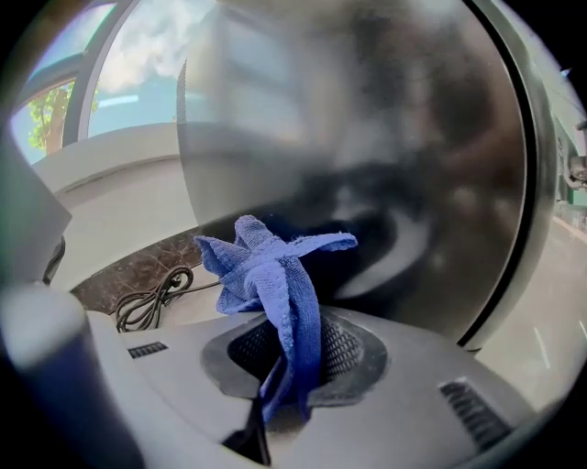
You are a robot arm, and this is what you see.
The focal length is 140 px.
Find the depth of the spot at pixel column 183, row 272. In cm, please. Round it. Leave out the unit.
23
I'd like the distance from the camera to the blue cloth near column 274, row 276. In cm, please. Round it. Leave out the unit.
8
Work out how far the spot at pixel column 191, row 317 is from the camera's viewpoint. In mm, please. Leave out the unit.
166
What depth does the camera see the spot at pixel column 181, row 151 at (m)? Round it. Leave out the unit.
0.17
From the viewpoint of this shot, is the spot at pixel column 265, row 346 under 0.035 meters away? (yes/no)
No
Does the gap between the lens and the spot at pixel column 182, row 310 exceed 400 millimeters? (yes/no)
No
